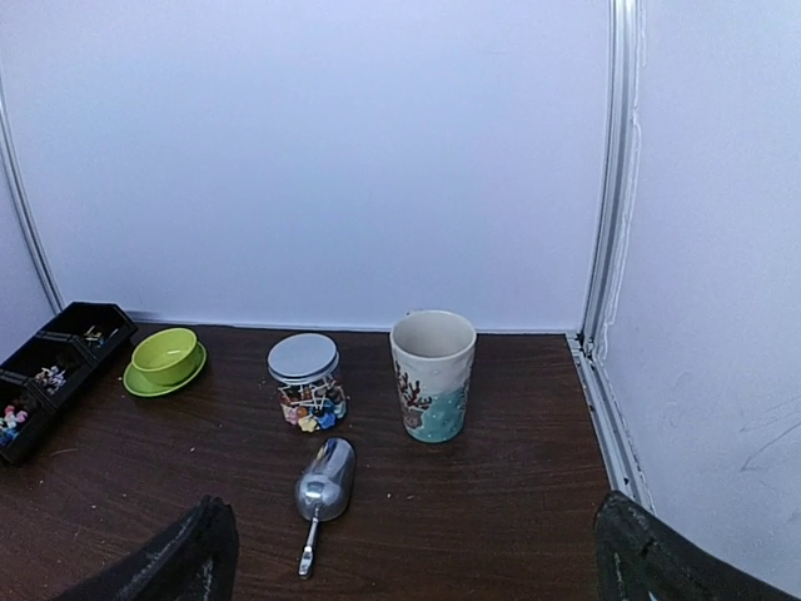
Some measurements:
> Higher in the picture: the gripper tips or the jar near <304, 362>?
the jar near <304, 362>
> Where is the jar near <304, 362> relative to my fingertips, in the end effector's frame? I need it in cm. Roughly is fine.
12 cm left / 17 cm down / 35 cm forward
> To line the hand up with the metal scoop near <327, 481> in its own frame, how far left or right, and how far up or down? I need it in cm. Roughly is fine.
8 cm left / 25 cm down
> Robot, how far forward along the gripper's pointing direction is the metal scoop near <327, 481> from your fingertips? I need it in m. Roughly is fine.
about 0.23 m
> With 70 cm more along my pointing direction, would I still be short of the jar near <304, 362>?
no
